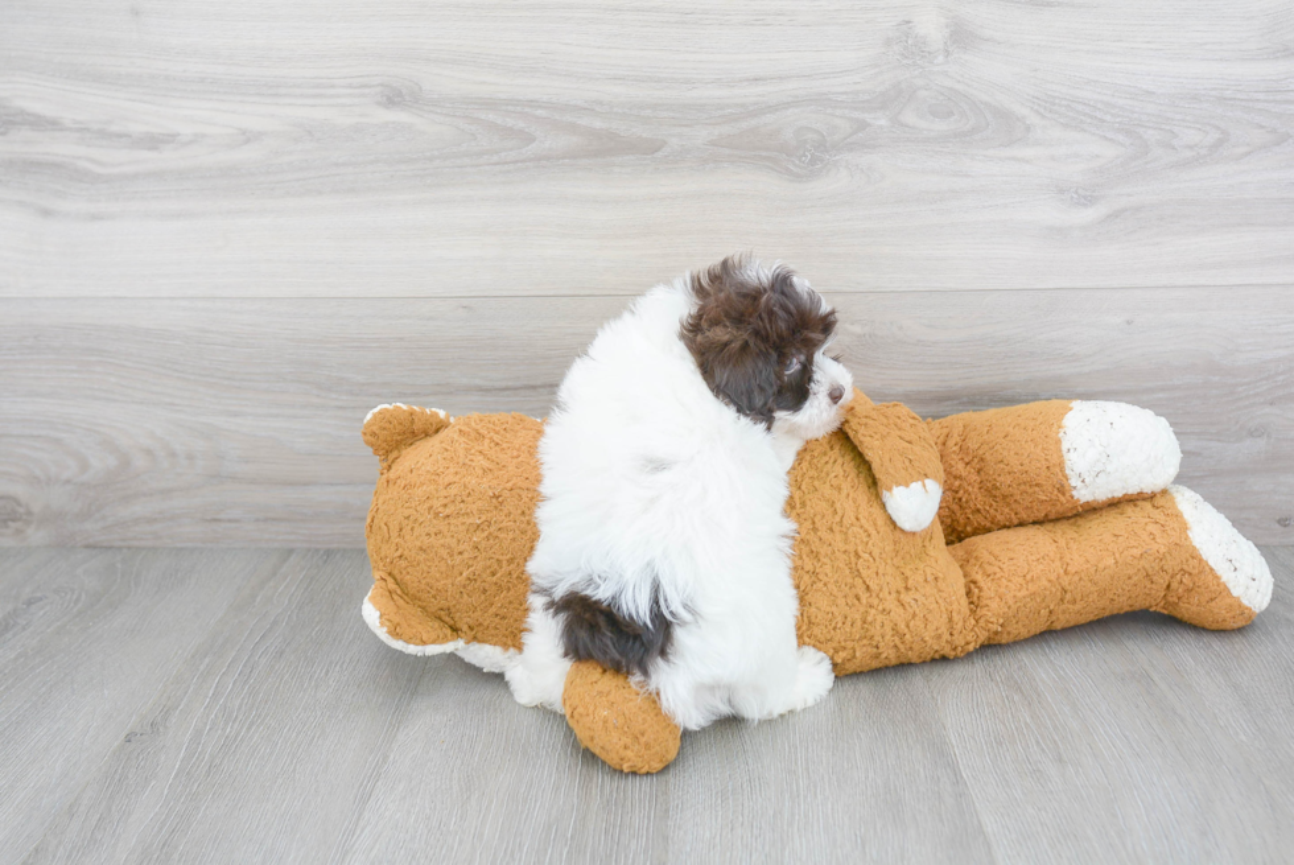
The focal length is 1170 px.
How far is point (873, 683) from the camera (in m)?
0.769
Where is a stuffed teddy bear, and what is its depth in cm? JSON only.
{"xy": [852, 544], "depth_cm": 74.6}
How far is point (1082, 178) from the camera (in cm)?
84.7
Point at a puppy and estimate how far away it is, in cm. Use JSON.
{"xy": [685, 498], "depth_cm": 67.9}
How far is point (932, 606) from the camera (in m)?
0.753
